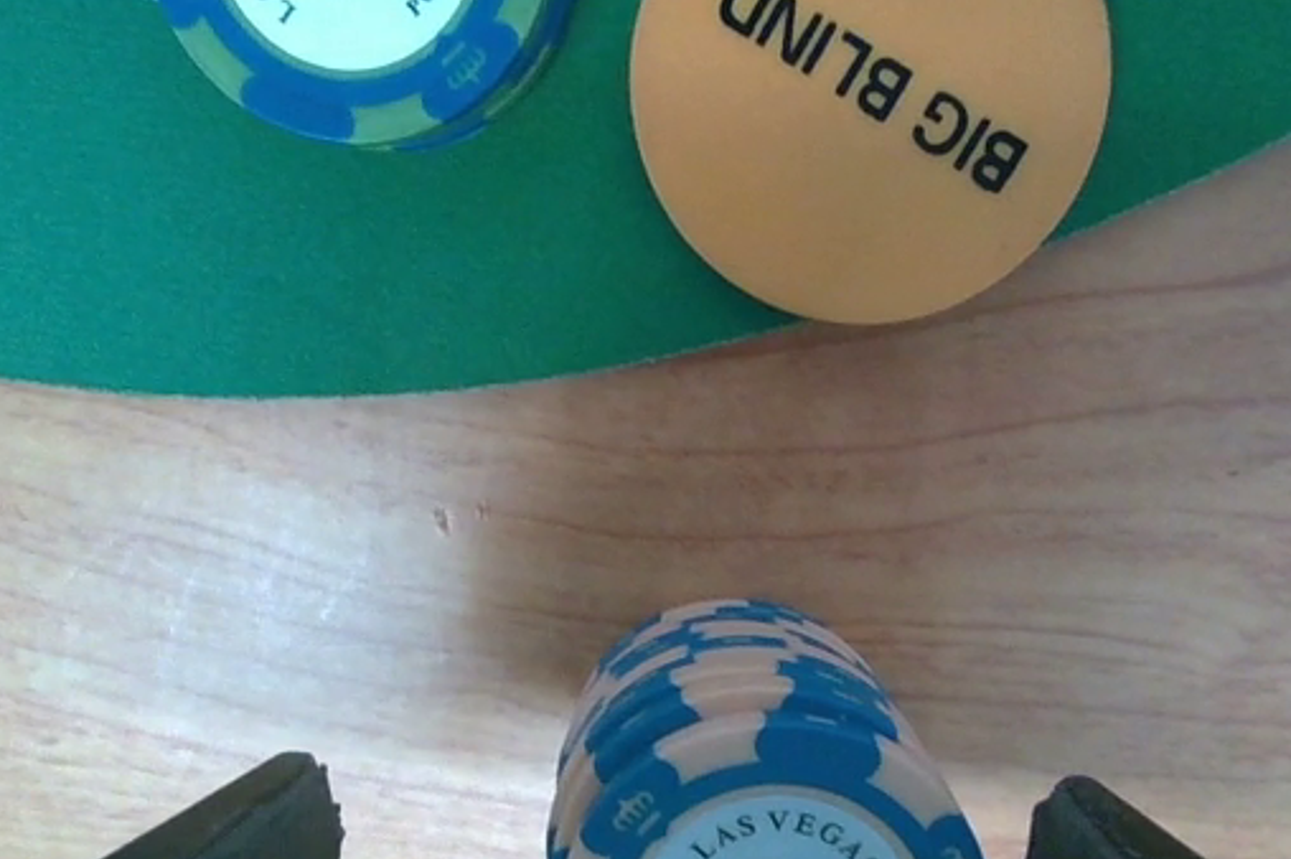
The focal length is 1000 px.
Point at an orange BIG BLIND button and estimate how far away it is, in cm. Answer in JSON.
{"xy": [870, 57], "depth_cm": 10.0}
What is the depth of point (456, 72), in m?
0.097
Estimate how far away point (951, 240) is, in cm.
10.4
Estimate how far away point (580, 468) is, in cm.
11.8
